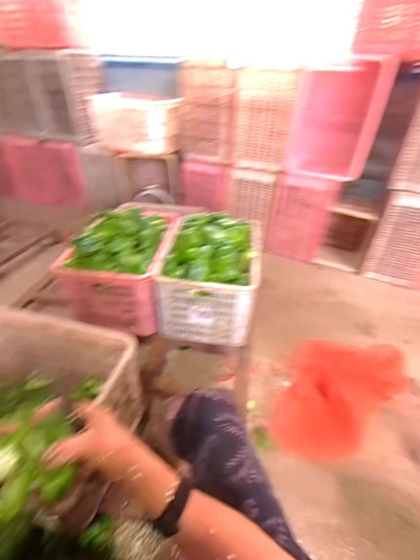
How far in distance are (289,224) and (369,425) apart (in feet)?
3.79

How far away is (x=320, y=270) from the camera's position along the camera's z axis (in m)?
1.72

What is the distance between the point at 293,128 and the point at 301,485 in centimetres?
151.5

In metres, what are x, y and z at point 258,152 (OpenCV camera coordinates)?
(0.266, -0.704, 1.599)

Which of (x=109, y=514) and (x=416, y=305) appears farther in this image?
(x=416, y=305)

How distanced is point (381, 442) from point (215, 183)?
1.83m

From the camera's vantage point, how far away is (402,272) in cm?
152.2

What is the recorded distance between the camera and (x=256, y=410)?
1018 millimetres

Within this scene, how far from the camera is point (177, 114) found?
184.9cm

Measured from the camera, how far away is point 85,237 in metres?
1.14

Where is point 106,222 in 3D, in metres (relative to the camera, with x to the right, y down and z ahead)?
(-0.422, -0.232, 1.178)

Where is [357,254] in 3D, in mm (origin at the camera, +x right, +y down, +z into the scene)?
(840, -144, 1640)

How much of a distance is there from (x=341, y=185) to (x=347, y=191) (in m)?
0.05

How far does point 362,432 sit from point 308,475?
240 millimetres

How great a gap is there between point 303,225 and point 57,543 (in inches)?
66.49

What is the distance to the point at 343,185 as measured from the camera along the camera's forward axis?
58.41 inches

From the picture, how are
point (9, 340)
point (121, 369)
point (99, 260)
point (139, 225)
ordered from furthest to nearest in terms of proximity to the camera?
point (139, 225) → point (99, 260) → point (9, 340) → point (121, 369)

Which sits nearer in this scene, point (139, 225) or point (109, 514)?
point (109, 514)

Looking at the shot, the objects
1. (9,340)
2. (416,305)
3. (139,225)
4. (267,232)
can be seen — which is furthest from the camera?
(267,232)

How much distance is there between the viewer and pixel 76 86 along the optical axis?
83.21 inches

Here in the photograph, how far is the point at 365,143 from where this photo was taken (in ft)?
4.51

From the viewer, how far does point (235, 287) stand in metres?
0.93

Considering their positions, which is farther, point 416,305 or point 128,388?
point 416,305
